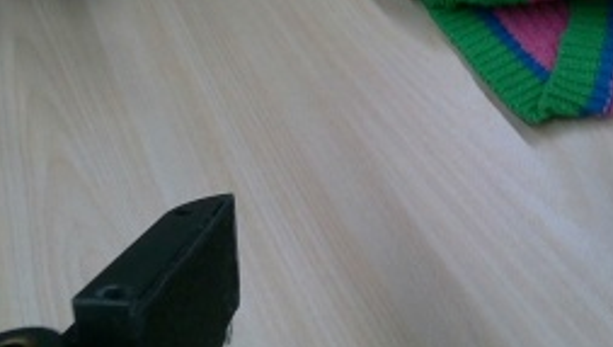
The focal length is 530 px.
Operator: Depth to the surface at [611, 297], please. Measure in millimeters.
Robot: 161 millimeters.
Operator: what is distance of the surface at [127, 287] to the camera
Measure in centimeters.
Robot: 7 centimeters.
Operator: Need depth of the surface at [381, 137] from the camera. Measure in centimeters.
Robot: 21 centimeters.
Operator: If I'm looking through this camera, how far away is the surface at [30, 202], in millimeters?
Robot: 239 millimeters.
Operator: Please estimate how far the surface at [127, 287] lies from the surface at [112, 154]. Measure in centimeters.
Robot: 18 centimeters.
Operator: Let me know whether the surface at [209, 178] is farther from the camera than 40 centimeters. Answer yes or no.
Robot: No.
